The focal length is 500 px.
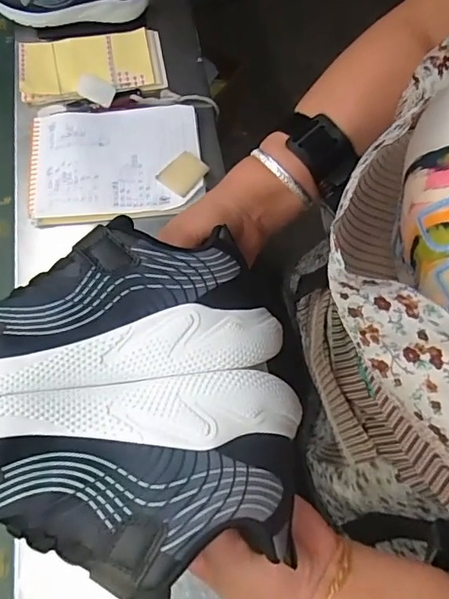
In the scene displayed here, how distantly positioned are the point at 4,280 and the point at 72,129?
8.09 inches

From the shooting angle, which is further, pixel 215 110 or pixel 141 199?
pixel 215 110

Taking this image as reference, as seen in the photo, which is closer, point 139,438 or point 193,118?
point 139,438

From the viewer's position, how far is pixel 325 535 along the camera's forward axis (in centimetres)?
33.0

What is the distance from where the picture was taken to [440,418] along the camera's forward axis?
217 mm

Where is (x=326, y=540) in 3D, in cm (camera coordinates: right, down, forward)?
(5.8, 13.7, 32.8)

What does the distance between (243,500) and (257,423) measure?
3.7cm

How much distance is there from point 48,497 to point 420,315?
0.630ft

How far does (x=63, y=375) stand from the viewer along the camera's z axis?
27.4 cm

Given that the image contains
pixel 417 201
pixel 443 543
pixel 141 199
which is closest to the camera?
pixel 417 201

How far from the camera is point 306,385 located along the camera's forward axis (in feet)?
2.250

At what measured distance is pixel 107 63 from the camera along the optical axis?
0.662 metres

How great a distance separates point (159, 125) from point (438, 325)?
504mm

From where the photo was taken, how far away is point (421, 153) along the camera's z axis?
0.766 feet

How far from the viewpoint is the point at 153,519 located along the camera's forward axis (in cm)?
25.6

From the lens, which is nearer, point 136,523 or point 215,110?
point 136,523

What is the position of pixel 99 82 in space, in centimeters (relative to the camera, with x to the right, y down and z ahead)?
(-17.0, -29.5, 62.5)

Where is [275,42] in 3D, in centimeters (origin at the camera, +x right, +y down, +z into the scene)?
(14.2, -72.5, 131.9)

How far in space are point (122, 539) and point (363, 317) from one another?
15.4 centimetres

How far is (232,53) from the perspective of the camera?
123.4cm

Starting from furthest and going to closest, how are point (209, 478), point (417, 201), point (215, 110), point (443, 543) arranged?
point (215, 110), point (443, 543), point (209, 478), point (417, 201)

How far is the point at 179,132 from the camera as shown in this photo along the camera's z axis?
614 mm

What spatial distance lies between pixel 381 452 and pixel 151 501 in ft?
0.623
